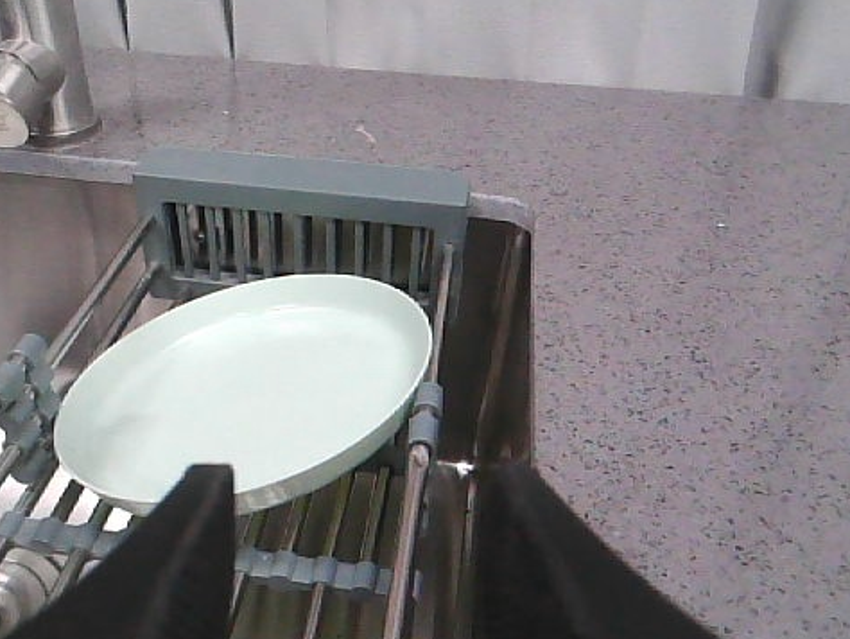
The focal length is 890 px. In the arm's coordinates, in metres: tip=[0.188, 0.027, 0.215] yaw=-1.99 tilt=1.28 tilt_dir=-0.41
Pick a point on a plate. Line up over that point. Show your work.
Plate: at (280, 379)
Going straight down, the gripper lands: below the picture
Offset right in the picture ~ -0.041 m
Offset up in the picture ~ 0.256 m
Picture right, in the arm's axes = (cos(yaw), sin(yaw)) = (cos(-1.99), sin(-1.99)) = (-0.407, -0.913)
Picture up, in the arm's axes = (-sin(yaw), cos(yaw)) = (0.913, -0.407)
Move = offset right * picture right + offset up * picture up = -0.041 * (-0.407, -0.913) + 0.256 * (0.913, -0.407) = (0.250, -0.067) m
Target = tip + move = (0.188, 0.027) + (0.250, -0.067) = (0.438, -0.040) m
Length of the move = sqrt(0.250**2 + (-0.067)**2) = 0.259 m
Lined up to begin with (within 0.02 m)? 0.259 >= 0.02, so no
